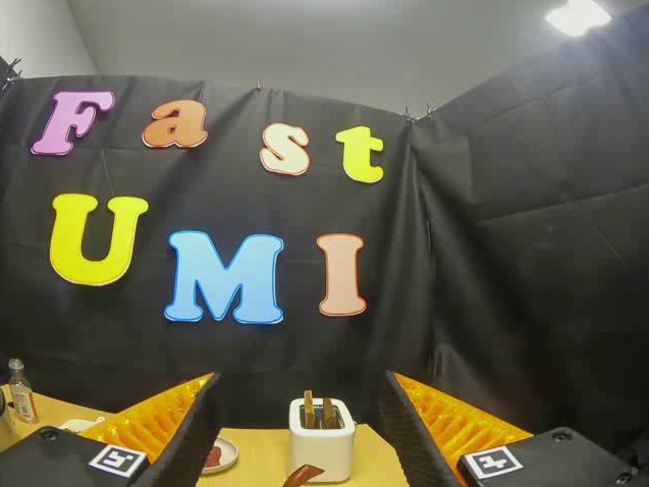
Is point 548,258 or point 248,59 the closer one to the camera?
point 548,258

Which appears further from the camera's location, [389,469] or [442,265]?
[442,265]

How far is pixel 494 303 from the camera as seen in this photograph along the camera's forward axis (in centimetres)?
84.2

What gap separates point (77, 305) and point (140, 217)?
371 mm

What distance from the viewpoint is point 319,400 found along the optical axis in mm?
620

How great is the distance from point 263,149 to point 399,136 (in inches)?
22.55

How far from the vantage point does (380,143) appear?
122.8 cm

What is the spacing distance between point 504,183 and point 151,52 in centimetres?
272.5

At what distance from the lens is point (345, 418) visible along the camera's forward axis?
0.556 m

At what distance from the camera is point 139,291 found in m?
0.847

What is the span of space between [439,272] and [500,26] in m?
2.009

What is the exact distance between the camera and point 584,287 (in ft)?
1.962

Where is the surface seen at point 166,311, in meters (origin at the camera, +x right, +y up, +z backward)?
(-0.458, -0.227, -0.858)

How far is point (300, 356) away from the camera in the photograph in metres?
0.956

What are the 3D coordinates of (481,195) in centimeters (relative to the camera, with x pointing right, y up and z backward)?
(48.9, 16.8, -92.6)

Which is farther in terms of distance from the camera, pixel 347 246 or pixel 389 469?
pixel 347 246

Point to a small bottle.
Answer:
[21, 392]

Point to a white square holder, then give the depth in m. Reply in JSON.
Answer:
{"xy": [321, 443], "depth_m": 0.478}

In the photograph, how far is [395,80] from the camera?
2.245 meters
